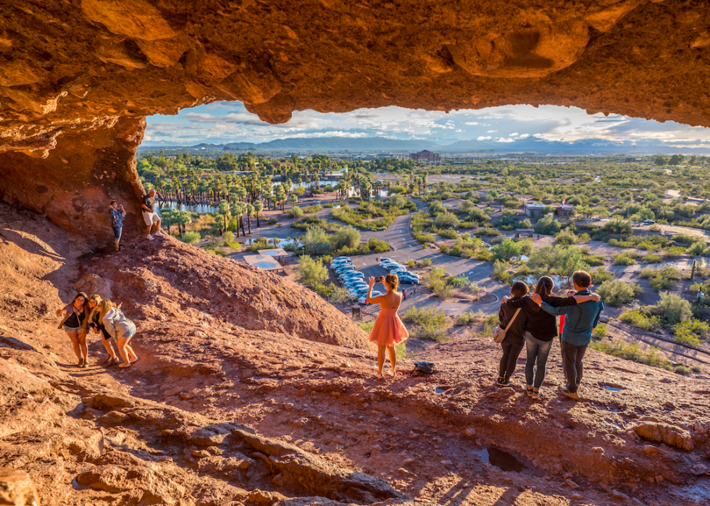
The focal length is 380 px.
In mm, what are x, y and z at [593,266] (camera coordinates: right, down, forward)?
(24892, 1360, 39438)

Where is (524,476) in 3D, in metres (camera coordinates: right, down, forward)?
(1.69, 2.23, 3.76)

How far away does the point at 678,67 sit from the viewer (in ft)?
11.5

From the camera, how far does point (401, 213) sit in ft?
235

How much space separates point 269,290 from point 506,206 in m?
71.6

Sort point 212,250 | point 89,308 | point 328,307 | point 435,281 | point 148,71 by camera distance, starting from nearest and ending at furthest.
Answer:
point 148,71, point 89,308, point 328,307, point 435,281, point 212,250

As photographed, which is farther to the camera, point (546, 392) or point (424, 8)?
point (546, 392)

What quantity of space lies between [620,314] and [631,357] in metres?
12.8

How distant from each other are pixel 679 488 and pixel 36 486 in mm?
5254

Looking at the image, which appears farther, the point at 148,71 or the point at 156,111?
the point at 156,111

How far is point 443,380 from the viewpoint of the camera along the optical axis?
540cm

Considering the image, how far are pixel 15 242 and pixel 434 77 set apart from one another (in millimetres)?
8553

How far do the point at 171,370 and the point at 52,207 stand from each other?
6.03 metres

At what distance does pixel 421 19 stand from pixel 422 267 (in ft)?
127

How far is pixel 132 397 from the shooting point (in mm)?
4430

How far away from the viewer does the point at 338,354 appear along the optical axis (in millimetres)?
7129

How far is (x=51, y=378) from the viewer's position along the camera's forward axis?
178 inches

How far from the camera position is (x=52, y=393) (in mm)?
4016

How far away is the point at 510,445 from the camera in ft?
13.8

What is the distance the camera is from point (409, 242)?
51.8 metres

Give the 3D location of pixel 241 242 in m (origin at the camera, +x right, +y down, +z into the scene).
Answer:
(-14.50, -1.39, 48.38)

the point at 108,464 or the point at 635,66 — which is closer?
the point at 108,464

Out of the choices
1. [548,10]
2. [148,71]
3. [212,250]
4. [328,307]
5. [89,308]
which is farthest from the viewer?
[212,250]
